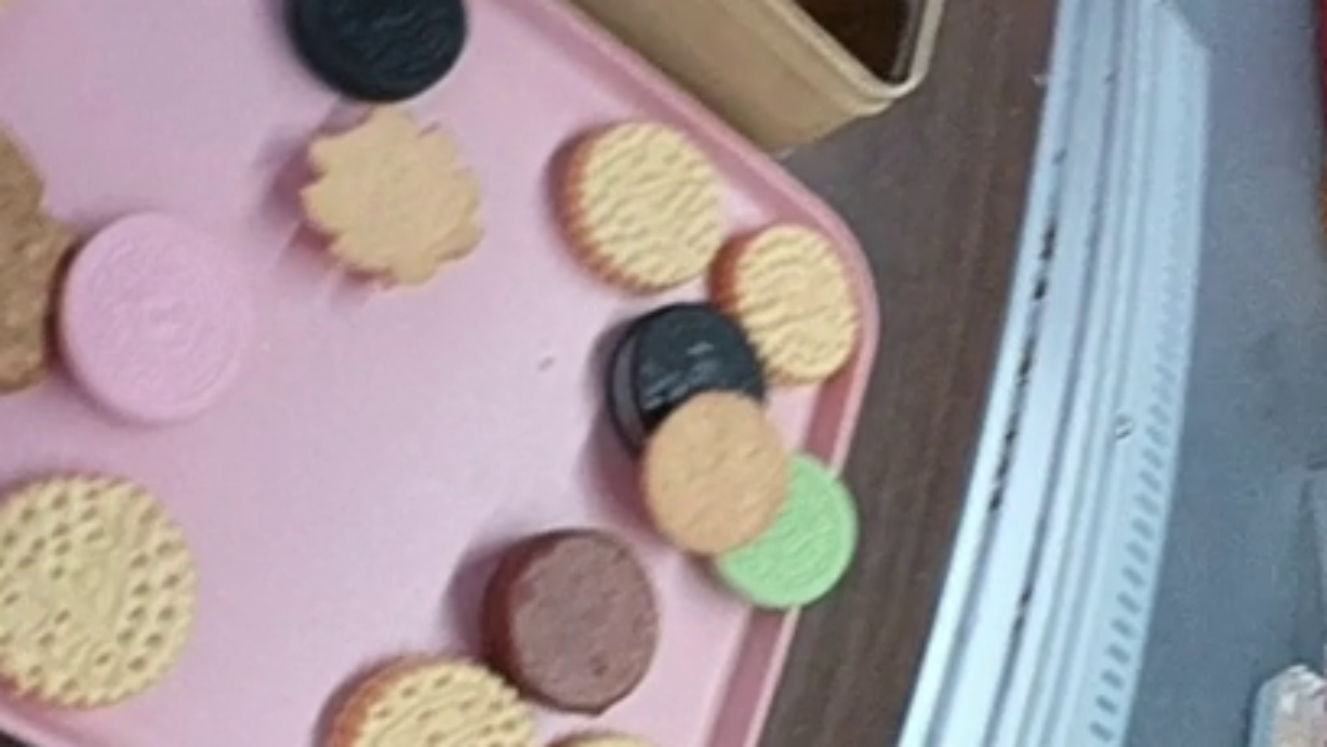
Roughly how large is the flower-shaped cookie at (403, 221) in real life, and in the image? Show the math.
True size ≈ 4.0 cm
Endpoints: (352, 127), (433, 275)
Size in pixels = √((433 - 352)² + (275 - 127)²) = 169 px
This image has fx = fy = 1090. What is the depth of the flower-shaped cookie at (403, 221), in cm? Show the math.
Distance from the camera = focal length × true size / size in pixels = 1090 × 4.0 / 169 = 25.8 cm
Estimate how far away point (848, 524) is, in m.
0.295
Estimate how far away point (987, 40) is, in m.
0.420
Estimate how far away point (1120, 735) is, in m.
0.383
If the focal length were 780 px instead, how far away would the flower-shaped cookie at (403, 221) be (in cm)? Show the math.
Distance from the camera = focal length × true size / size in pixels = 780 × 4.0 / 169 = 18.5 cm
